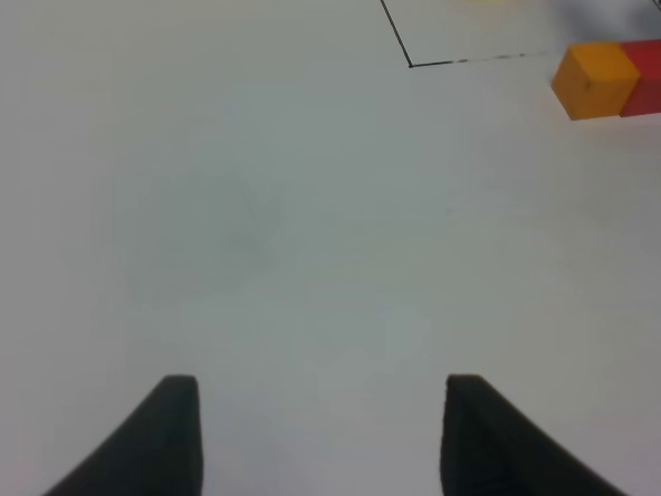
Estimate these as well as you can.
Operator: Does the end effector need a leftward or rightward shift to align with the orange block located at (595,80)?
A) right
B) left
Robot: A
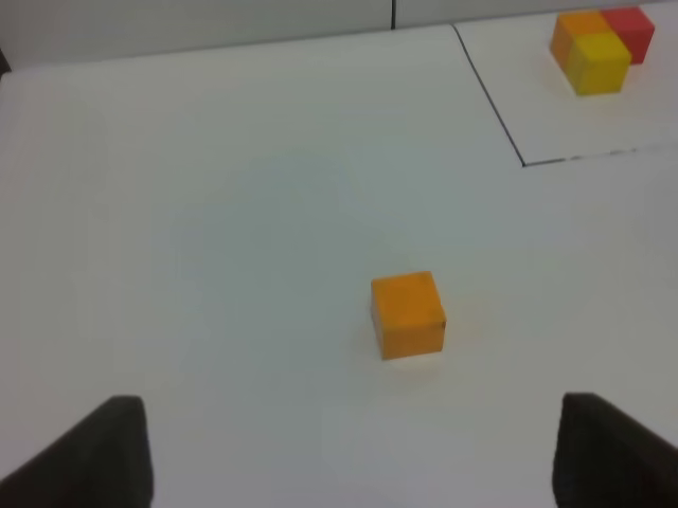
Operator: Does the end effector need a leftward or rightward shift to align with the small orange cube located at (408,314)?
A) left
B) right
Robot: B
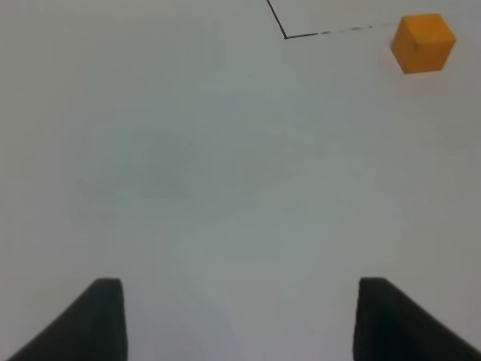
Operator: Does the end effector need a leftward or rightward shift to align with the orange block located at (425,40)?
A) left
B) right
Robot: B
